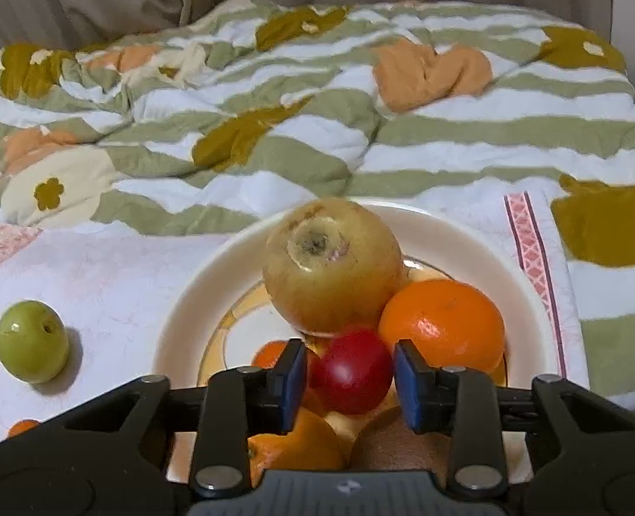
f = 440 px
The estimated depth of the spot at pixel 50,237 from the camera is 38.9 cm.
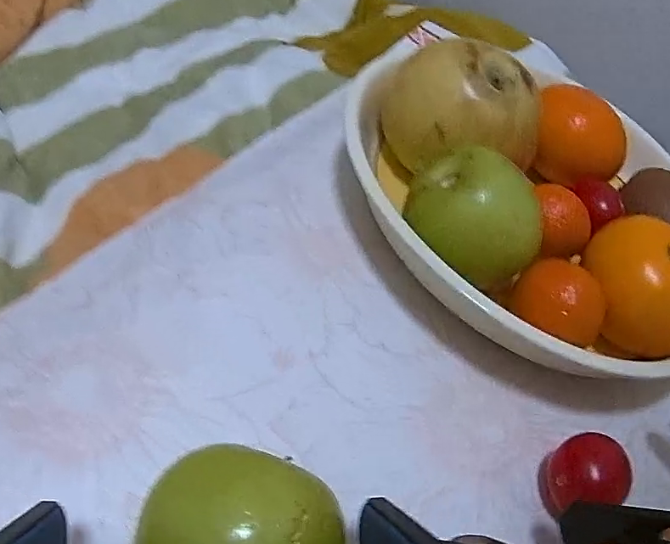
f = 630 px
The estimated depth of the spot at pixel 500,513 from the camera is 19.7 cm.
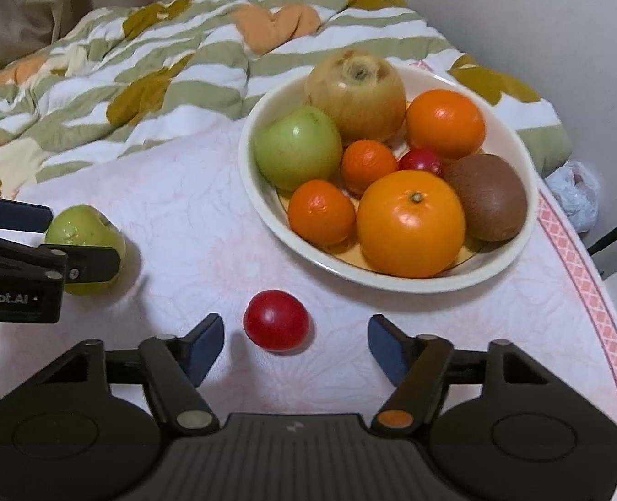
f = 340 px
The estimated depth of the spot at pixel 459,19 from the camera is 74.5 cm.
